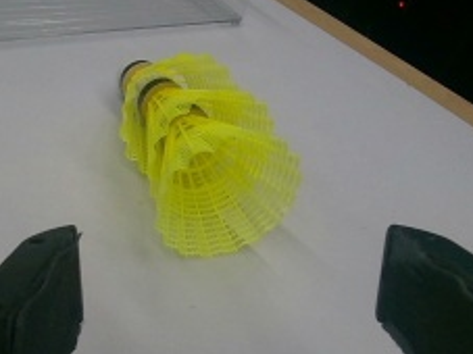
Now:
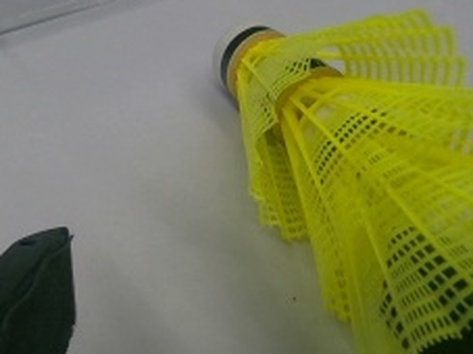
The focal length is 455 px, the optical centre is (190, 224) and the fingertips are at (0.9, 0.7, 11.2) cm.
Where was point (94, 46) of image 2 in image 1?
[43, 61]
